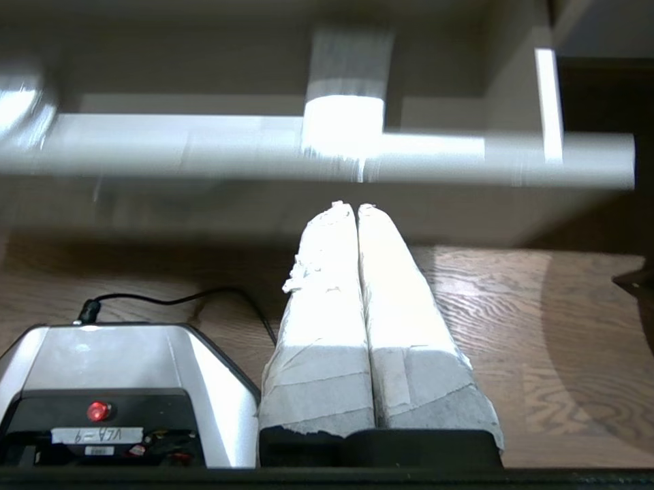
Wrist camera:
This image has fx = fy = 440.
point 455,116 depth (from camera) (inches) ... 22.3
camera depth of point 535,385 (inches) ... 34.7
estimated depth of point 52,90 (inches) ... 22.7
